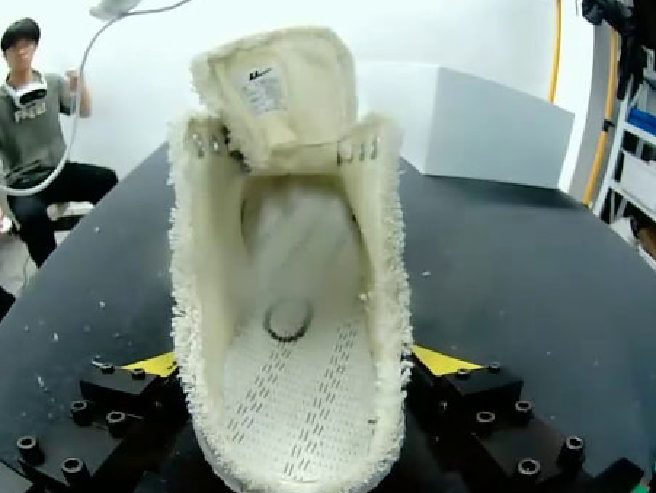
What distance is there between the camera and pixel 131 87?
1101mm

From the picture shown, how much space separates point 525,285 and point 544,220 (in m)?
0.167

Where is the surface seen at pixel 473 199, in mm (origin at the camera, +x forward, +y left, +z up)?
(325, -168, 53)

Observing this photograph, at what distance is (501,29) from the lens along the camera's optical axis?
43.49 inches

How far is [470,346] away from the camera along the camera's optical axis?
5.85 inches

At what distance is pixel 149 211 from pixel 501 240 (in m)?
0.321

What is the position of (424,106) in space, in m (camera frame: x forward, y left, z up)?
(0.351, -0.124, 0.176)

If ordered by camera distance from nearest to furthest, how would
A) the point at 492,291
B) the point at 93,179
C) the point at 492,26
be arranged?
the point at 492,291, the point at 93,179, the point at 492,26

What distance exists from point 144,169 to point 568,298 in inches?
18.84

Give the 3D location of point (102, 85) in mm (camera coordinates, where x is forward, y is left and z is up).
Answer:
(1053, 1088, 798)

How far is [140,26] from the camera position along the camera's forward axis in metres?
0.944

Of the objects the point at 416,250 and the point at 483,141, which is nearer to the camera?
the point at 416,250

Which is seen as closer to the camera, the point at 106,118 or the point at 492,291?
the point at 492,291

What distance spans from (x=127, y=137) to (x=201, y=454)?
1.611 metres

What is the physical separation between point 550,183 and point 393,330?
51.1 cm

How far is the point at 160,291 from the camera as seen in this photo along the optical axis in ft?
0.531

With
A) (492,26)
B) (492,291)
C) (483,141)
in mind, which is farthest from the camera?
(492,26)

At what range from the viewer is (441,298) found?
0.181 metres

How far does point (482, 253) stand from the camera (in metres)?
0.230

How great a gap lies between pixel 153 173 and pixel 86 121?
55.68 inches

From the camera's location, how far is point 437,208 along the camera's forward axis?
0.961 feet

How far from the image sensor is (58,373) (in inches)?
3.91

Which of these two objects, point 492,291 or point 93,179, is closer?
point 492,291
